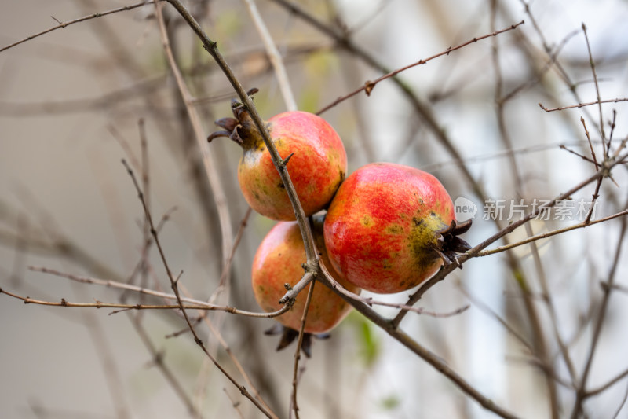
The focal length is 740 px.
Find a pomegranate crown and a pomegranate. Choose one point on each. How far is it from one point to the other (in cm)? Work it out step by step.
Pomegranate crown: pixel (237, 123), depth ≈ 46.3 cm
Pomegranate: pixel (392, 227), depth ≈ 42.9 cm
Offset in the image plane ≈ 11.3 cm
Depth offset = 46.3 - 42.9 = 3.4 cm
Distance = √(offset in the image plane² + depth offset²) = √(11.3² + 3.4²) = 11.8 cm
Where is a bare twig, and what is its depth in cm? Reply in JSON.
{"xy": [147, 292], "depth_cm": 45.9}
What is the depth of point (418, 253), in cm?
43.5
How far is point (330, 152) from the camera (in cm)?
45.9
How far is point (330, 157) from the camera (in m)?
0.457
